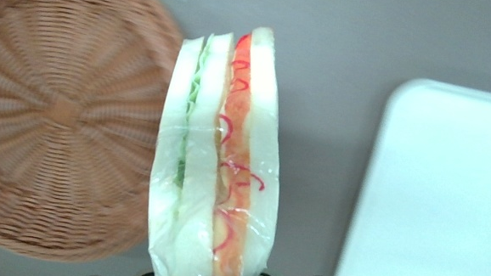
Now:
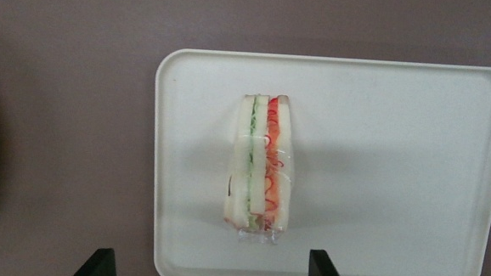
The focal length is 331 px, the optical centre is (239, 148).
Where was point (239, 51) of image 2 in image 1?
[481, 91]
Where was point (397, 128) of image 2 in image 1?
out of view
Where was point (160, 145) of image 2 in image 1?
[372, 171]
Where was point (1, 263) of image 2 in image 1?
hidden
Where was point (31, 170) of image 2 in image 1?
hidden
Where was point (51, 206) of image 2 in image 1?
hidden
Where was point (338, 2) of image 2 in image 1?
out of view
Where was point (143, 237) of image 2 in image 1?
[327, 257]
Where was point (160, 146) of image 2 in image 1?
[373, 172]
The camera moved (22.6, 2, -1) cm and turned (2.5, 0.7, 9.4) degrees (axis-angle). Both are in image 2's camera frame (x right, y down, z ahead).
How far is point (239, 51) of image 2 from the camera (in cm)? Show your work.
In image 1: (481, 91)
Lens distortion: small
Corrected for the turn = (481, 91) rotated by (-2.5, -0.7, -9.4) degrees = (462, 68)
Disparity in x = 462 - 239 = 223 px
Pixels from centre = 462 - 239 = 223 px
Depth = (focal length * move right - pixels from centre * move ahead) / disparity = (331 * 22.6 - 223 * (-1)) / 223 = (7480.6 - (-223)) / 223 = 7703.6 / 223 = 34.5 cm
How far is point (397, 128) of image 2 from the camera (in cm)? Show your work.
In image 1: out of view, so can't triangulate
Depth by eye ≈ 35.5 cm
